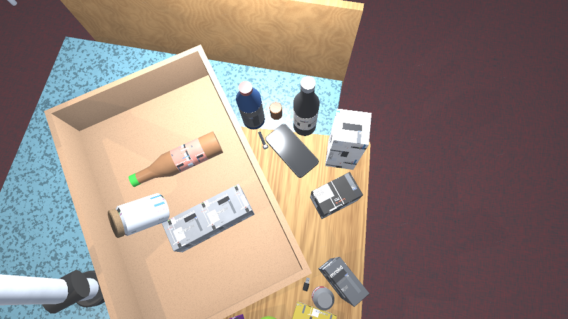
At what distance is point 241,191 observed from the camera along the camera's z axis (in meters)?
0.83

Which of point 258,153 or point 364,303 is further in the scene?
point 364,303

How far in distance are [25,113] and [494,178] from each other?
87.07 inches

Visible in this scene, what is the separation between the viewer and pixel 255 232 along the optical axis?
0.88 m

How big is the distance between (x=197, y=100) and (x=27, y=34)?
1.50 m

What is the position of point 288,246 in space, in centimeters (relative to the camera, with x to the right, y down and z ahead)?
(1.0, 20.8, 86.4)

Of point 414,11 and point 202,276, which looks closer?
point 202,276

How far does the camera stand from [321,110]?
0.96 metres

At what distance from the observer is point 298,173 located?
2.980ft

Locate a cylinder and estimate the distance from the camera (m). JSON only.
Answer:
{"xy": [276, 111], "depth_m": 0.919}

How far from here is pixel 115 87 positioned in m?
0.87

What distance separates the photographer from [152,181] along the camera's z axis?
917 millimetres

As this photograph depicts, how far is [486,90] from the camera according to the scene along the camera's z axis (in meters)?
1.72

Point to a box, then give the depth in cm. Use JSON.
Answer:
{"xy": [348, 138], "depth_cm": 73.0}

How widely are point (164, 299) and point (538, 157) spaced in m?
1.66

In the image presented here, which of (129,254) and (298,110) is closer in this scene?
(298,110)

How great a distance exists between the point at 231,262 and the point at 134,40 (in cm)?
78.0

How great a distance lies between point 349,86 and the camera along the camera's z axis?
174.5 centimetres

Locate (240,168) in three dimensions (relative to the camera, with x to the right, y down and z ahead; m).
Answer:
(-0.111, 0.022, 0.922)

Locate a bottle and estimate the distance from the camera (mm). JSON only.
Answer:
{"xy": [305, 107], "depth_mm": 795}
